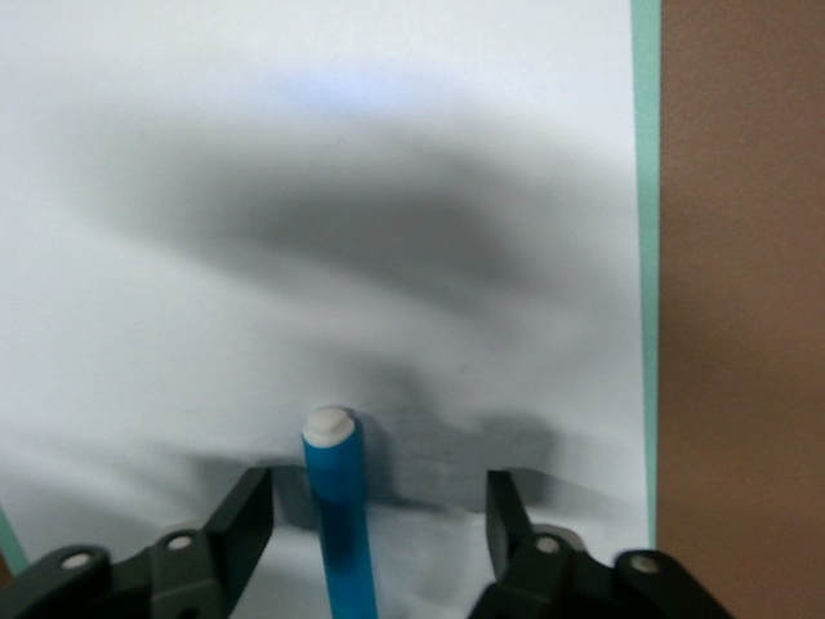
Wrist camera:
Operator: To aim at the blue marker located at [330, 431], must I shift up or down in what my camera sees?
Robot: up
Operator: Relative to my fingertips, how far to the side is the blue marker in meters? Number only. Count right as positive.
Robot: -0.014
